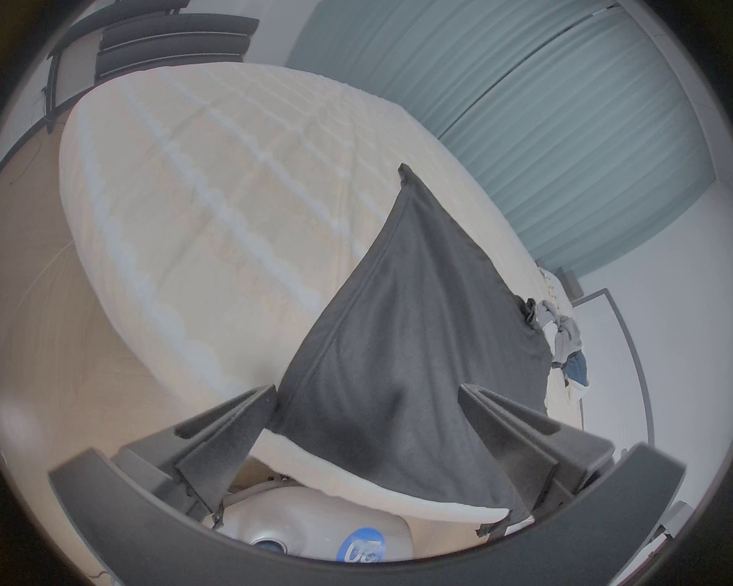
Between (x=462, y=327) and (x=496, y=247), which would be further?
(x=496, y=247)

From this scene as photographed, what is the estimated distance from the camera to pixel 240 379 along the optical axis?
9.4 cm

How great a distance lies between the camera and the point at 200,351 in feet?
0.29

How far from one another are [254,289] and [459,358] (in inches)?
7.68

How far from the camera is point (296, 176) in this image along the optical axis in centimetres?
17.5

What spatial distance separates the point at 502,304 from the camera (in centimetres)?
32.6

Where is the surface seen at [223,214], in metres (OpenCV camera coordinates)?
(-0.103, -0.058, 0.120)

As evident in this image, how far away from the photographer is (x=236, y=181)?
0.14 m

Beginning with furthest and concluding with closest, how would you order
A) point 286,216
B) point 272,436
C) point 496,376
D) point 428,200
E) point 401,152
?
point 401,152, point 428,200, point 496,376, point 286,216, point 272,436

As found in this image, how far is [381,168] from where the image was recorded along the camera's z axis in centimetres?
28.5

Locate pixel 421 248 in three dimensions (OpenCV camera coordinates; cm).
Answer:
(6.7, -5.3, 23.1)

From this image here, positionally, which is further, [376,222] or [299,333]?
[376,222]

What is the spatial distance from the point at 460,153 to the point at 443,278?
1.52m

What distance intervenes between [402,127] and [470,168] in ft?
3.31

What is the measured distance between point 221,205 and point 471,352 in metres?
0.28

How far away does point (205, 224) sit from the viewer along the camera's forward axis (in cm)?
10.9

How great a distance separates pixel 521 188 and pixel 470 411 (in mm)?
1740

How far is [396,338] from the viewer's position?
0.16 metres

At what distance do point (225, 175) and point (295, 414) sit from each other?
188 millimetres

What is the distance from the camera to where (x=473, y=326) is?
229 millimetres

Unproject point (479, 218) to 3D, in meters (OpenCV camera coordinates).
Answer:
(0.350, -0.229, 0.533)

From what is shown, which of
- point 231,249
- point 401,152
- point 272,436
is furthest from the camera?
point 401,152

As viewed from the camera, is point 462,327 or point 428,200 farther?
point 428,200
